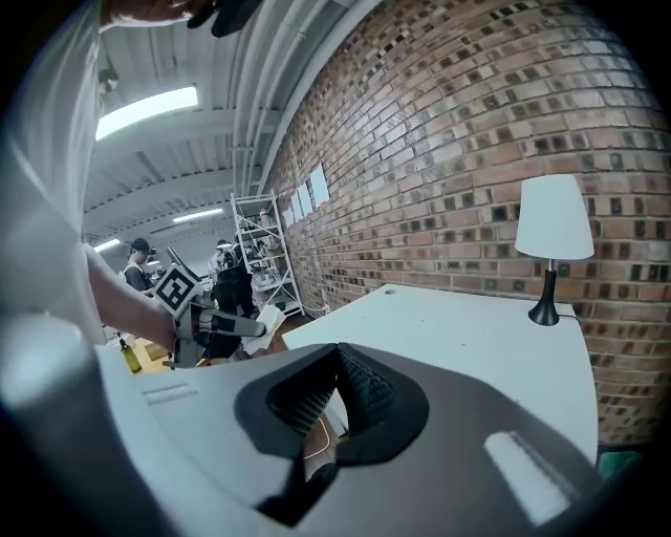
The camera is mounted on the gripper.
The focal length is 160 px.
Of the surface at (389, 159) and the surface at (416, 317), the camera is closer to the surface at (416, 317).
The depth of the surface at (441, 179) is 485 millimeters.
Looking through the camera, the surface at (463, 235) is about 481 millimeters away.
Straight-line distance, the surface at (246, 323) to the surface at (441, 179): 730 millimeters.
